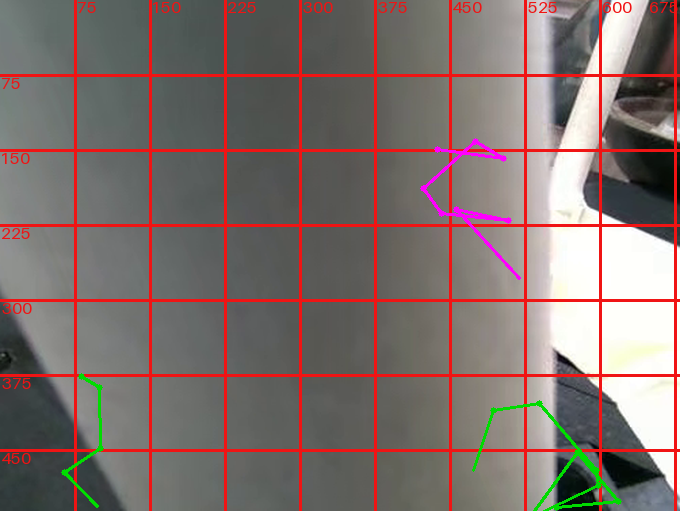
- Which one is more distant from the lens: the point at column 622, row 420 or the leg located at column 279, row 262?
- the point at column 622, row 420
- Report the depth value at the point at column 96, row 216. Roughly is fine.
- about 5 cm
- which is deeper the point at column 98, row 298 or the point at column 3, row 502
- the point at column 3, row 502
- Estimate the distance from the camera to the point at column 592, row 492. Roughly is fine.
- about 6 cm
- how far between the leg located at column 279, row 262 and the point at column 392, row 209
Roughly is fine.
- about 1 cm
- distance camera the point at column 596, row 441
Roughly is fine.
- about 7 cm
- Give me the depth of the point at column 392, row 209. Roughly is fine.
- about 5 cm
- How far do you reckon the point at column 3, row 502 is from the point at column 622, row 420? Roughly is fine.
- about 24 cm
